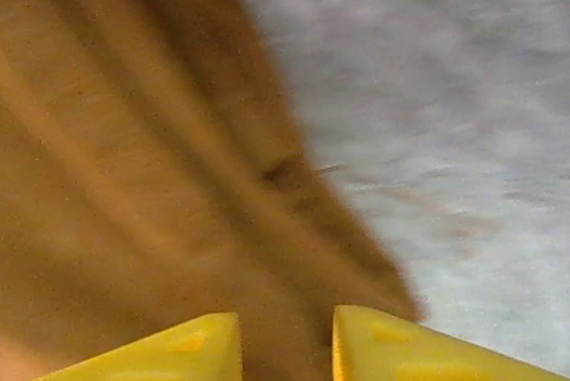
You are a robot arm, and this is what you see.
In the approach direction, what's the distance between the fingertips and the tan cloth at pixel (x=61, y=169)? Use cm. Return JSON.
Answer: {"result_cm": 9.0}
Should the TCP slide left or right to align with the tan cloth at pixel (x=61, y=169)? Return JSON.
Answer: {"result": "left"}
